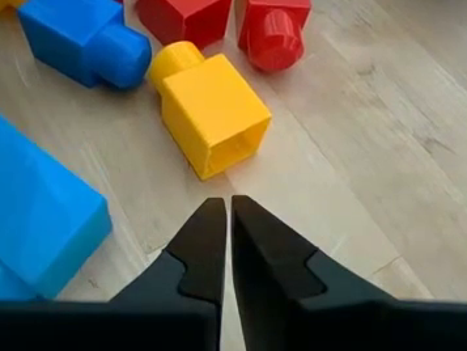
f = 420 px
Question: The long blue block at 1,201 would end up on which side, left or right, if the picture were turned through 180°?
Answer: right

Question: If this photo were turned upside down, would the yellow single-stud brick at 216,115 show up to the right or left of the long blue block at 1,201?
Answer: left

